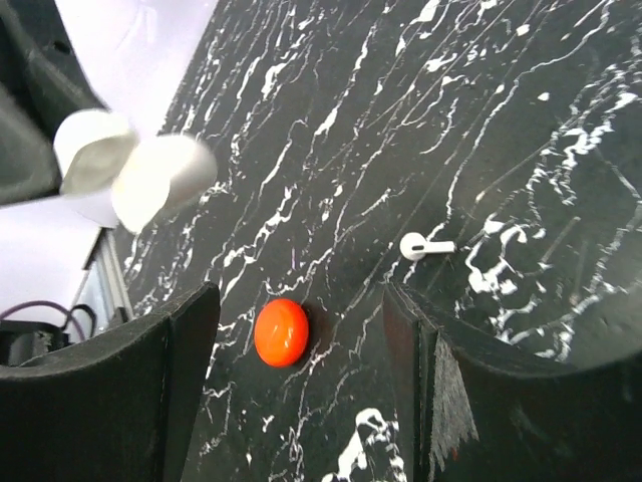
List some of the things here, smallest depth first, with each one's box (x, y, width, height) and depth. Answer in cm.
- small white plastic part: [399, 232, 57, 29]; 23.0 cm
- red ball: [254, 298, 55, 70]; 28.0 cm

